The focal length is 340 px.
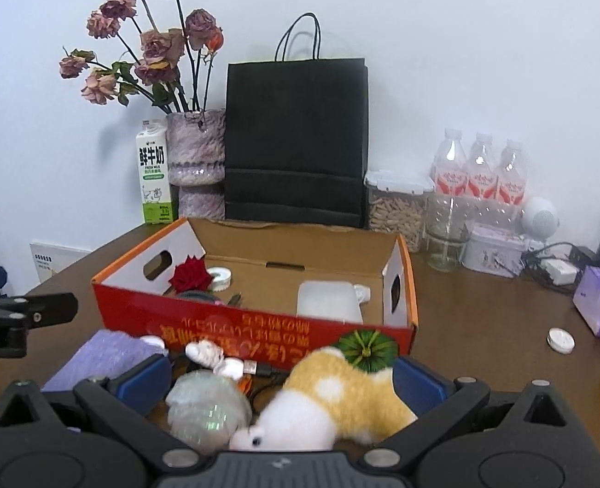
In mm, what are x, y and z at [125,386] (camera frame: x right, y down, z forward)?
(-53, 43, 88)

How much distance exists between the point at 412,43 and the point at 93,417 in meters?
0.702

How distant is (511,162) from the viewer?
21.52 inches

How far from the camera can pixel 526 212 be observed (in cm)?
55.1

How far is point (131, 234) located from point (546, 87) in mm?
913

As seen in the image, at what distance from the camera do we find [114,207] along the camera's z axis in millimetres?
884

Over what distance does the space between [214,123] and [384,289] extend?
1.426 feet

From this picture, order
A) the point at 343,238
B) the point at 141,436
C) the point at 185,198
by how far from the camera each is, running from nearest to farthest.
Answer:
the point at 141,436
the point at 343,238
the point at 185,198

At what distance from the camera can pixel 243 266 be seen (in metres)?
0.524

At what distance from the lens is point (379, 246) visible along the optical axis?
48.1 centimetres

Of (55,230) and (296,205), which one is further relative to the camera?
(55,230)

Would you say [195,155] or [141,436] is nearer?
[141,436]

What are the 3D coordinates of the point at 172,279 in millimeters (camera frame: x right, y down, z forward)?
(-172, 45, 440)

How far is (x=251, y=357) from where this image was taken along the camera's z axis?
309mm

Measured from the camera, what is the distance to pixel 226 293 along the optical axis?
0.446 meters

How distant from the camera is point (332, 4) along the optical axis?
22.05 inches

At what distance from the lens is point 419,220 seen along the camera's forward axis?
0.565m

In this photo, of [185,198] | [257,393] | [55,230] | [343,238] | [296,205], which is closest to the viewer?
[257,393]

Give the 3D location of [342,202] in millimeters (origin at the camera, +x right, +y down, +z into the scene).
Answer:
(74, -72, 585)

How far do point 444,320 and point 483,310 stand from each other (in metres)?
0.073

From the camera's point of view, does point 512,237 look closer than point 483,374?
No

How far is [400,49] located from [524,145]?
30.1cm
